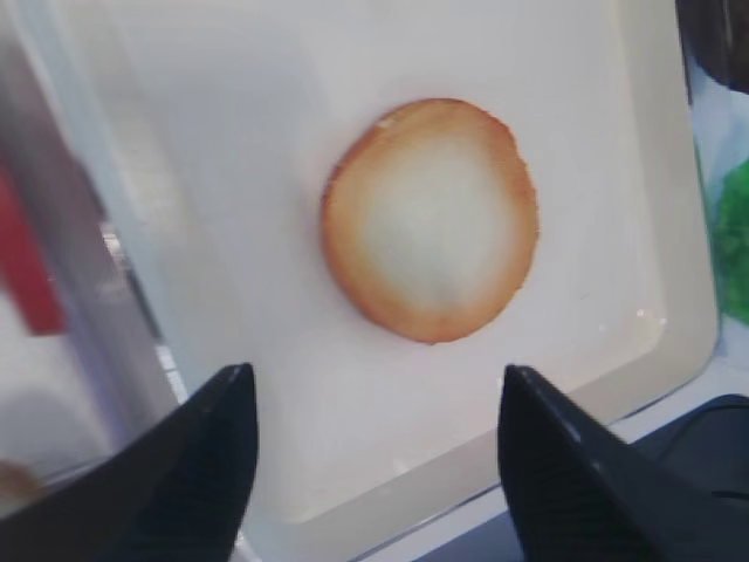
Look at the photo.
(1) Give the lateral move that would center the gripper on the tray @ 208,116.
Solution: 6.0 centimeters left, approximately.
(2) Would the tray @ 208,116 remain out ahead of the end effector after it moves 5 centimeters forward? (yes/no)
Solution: yes
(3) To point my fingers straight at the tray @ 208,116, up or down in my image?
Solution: The answer is up.
